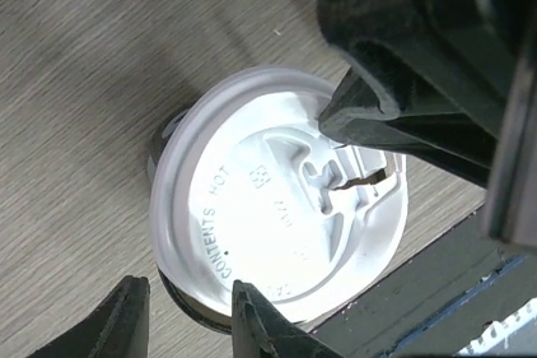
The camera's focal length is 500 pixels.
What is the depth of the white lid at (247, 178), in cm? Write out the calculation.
Physical size ~ 8.6 cm
Opposite edges: (185, 116), (360, 291)
Size in the image = sqrt((360 - 185)**2 + (291 - 116)**2) = 247 px
Distance = focal length * physical size / size in the image = 500 * 8.6 / 247 = 17.4 cm
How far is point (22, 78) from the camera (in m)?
0.22
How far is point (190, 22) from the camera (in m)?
0.23
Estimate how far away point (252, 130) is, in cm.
15.5
